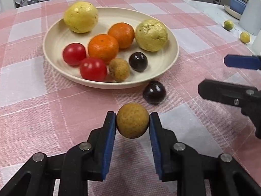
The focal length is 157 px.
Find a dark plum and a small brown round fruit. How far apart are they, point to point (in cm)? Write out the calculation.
Dark plum: pixel (154, 92), depth ≈ 16.1 cm
Small brown round fruit: pixel (132, 123), depth ≈ 10.7 cm
Difference in the image plane ≈ 2.8 cm
Depth difference = 16.1 − 10.7 = 5.4 cm
Straight-line distance = √(difference in the image plane² + depth difference²) = √(2.8² + 5.4²) = 6.1 cm
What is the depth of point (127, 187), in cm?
10.8
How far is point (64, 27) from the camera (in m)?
0.235
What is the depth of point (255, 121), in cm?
8.1
